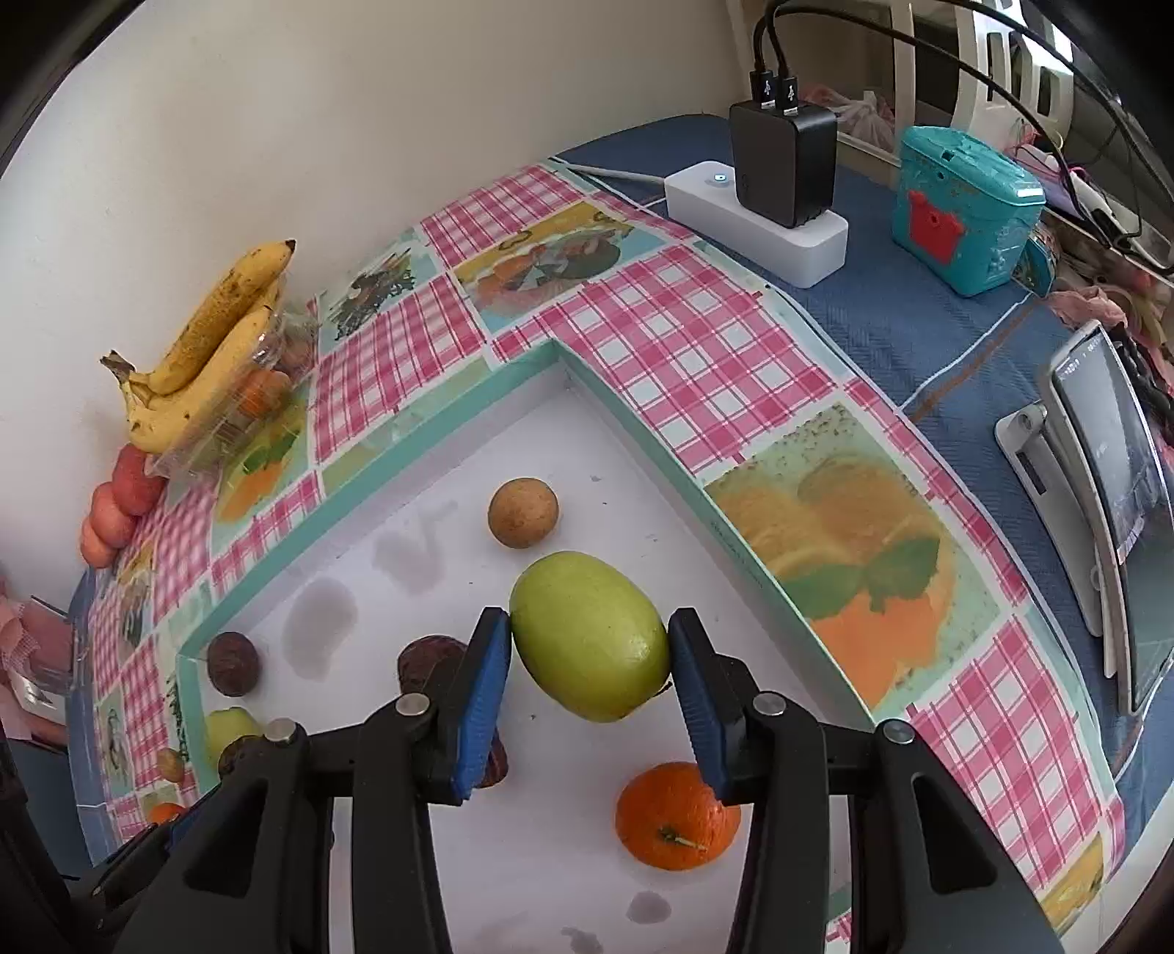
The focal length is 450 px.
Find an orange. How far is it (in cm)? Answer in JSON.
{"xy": [677, 815], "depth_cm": 9.7}
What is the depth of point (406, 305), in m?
0.280
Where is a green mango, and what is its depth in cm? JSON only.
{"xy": [591, 635], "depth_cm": 10.5}
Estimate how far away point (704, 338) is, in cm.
19.0
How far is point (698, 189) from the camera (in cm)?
21.1
